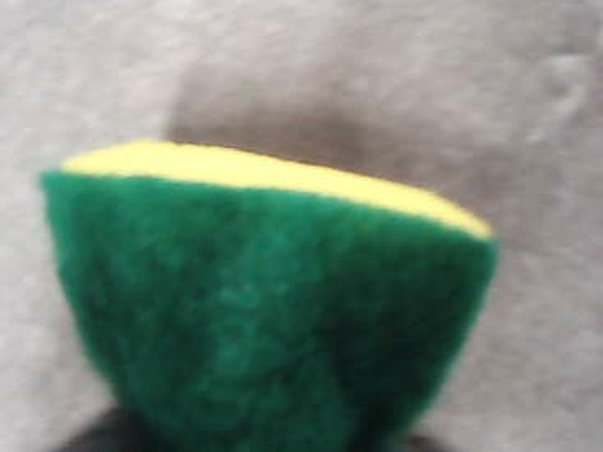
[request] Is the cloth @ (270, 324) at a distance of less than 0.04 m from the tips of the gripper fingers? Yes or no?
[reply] yes
